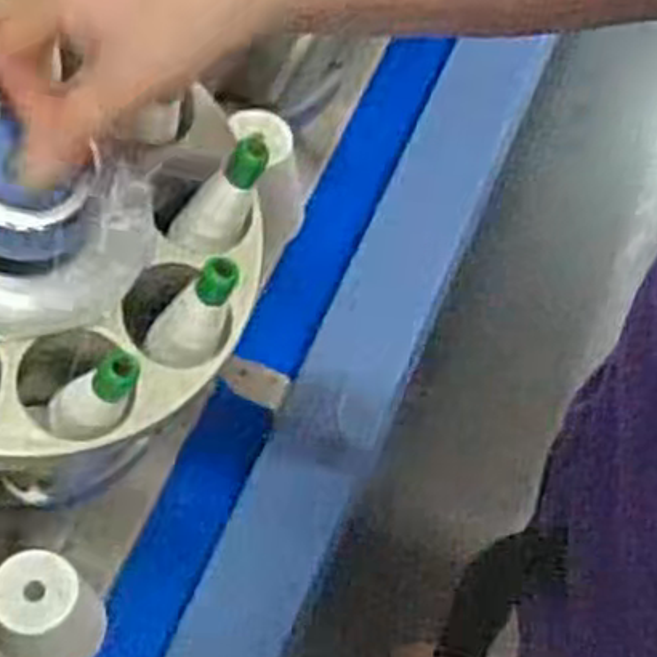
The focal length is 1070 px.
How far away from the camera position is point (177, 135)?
59.6 cm

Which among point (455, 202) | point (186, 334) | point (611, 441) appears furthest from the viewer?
point (455, 202)

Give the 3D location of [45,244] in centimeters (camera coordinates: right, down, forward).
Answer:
(-13.5, -3.9, 52.0)

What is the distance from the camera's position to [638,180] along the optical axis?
1519 mm

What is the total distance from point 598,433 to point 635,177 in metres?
1.103

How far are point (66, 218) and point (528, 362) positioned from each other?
3.728 feet

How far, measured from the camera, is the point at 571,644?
0.468 meters

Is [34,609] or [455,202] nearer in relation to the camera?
[34,609]

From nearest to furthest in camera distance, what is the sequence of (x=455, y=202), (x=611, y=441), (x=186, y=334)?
(x=611, y=441) < (x=186, y=334) < (x=455, y=202)

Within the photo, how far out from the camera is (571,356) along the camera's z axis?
1569mm

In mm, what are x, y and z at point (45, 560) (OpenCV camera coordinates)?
(-153, 125, 572)

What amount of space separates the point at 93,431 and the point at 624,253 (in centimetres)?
116.7

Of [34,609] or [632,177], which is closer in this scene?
[34,609]

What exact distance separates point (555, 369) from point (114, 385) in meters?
1.144

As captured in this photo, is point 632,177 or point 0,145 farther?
point 632,177

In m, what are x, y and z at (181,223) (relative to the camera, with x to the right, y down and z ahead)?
(-0.079, -0.056, 0.591)

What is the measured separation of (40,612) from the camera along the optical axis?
561mm

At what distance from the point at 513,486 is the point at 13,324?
1.119 metres

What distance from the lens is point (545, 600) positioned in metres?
0.475

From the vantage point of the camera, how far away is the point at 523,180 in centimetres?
150.3

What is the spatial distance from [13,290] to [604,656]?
0.328m

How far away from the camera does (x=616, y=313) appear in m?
1.566

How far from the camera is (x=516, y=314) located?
155.5cm
